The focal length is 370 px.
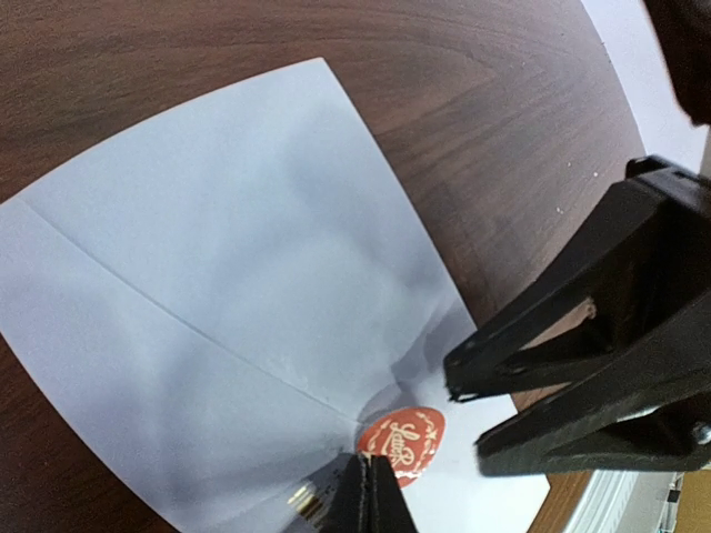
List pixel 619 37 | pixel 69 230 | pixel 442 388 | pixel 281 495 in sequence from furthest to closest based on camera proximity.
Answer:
pixel 619 37, pixel 442 388, pixel 281 495, pixel 69 230

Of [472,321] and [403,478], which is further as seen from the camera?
[472,321]

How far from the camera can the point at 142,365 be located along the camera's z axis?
69mm

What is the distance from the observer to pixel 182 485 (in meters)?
0.069

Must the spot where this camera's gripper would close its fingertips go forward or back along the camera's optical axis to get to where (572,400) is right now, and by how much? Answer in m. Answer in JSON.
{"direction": "back", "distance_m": 0.028}

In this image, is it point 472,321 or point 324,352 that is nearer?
point 324,352

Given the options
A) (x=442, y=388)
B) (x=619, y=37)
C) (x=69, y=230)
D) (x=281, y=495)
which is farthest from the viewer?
(x=619, y=37)

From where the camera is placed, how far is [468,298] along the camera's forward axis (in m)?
0.133

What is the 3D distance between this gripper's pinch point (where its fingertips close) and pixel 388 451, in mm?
9

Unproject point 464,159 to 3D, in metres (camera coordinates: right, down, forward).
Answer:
(0.040, -0.048, 0.142)

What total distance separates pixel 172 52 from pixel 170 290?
0.205 ft

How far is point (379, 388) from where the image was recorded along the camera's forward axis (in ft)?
0.342

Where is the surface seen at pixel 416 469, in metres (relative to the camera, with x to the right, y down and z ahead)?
(0.016, 0.058, 0.103)

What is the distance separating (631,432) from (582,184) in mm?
199

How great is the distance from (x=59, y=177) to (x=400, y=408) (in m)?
0.109

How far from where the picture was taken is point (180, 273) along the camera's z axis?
7.6 cm

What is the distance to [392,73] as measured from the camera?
4.88 inches

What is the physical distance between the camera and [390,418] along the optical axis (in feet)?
0.337

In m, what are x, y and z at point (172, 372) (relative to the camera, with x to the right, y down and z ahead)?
(-0.042, 0.021, 0.072)

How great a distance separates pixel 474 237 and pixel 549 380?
6.2 centimetres

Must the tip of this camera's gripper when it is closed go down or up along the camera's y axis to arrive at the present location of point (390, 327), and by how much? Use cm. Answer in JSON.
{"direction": "up", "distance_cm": 3.9}

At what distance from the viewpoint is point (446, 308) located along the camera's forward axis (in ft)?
0.408

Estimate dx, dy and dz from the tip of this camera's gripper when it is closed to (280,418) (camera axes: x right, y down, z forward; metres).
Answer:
(-0.022, -0.019, -0.007)

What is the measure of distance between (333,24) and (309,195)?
0.221ft

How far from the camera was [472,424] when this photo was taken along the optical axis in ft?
0.418

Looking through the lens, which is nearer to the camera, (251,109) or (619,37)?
(251,109)

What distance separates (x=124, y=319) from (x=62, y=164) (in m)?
0.037
